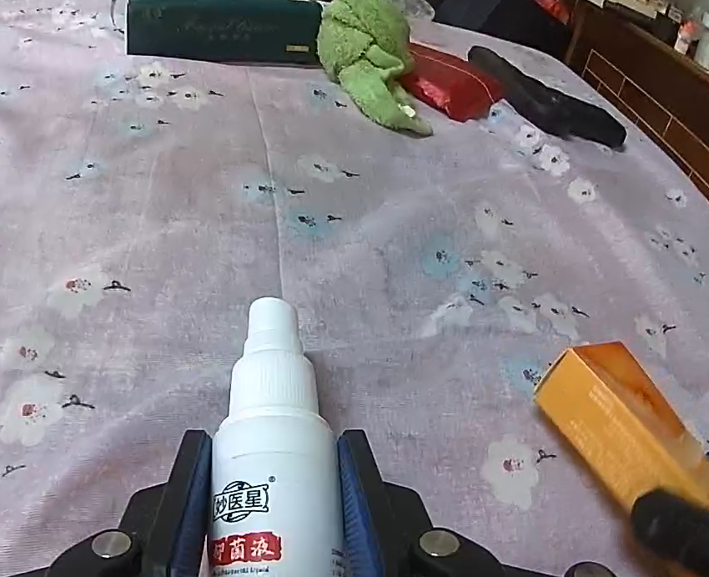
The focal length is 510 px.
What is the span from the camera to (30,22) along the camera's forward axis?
0.370m

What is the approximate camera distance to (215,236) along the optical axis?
206 millimetres

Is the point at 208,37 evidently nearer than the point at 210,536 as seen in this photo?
No

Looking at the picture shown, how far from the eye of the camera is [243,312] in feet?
0.590

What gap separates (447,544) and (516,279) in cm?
17.3

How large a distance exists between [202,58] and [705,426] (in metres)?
0.385

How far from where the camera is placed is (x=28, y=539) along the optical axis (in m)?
0.101

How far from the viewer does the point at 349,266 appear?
0.211 metres

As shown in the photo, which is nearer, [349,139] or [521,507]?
[521,507]

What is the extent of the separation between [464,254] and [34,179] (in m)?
0.207

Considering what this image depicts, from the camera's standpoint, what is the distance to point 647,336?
0.760 ft

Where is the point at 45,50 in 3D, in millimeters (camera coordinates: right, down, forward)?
(-237, -195, 322)

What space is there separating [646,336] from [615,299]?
1.03 inches

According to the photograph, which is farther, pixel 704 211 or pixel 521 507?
pixel 704 211

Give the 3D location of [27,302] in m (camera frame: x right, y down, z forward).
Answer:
(-0.116, 0.004, 0.156)

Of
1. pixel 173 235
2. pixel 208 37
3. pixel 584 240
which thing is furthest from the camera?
pixel 208 37

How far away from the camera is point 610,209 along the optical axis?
30.0cm

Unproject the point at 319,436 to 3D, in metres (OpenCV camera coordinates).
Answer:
(-0.007, 0.032, 0.110)

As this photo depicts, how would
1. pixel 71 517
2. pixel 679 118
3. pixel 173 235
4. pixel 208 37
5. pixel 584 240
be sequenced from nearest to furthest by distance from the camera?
1. pixel 71 517
2. pixel 173 235
3. pixel 584 240
4. pixel 208 37
5. pixel 679 118

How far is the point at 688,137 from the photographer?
2.554 feet

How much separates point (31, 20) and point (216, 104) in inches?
10.90

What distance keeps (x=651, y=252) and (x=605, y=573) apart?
286 mm

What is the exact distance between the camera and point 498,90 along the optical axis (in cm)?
39.7
